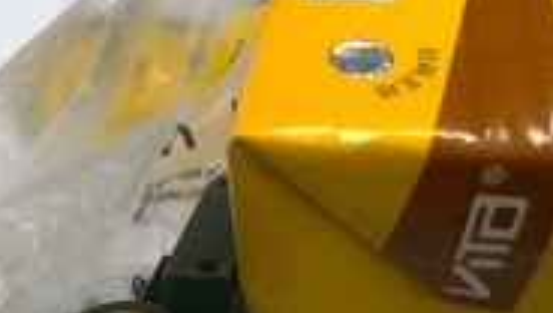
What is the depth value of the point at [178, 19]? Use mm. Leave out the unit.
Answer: 278
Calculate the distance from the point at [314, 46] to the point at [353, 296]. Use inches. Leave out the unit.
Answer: 1.1
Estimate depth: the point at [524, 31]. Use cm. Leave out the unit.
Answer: 6.8
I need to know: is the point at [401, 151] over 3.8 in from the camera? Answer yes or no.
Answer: no
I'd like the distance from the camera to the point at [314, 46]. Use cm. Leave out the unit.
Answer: 6.8
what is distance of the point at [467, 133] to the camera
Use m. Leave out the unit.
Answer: 0.058
